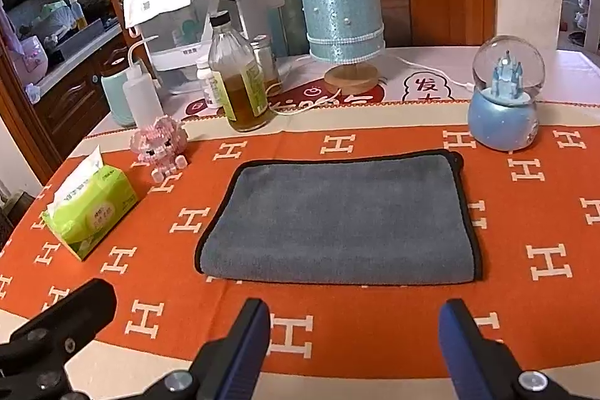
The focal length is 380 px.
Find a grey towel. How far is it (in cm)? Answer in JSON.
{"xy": [378, 220], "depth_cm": 41.6}
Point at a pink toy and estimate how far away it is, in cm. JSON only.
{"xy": [159, 145], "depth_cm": 51.7}
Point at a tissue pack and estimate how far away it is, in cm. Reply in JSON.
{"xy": [80, 214], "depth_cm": 41.9}
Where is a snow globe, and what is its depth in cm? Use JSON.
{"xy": [509, 71], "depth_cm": 43.9}
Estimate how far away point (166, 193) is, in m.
0.514
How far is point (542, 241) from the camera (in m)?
0.379
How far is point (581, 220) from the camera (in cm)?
39.1
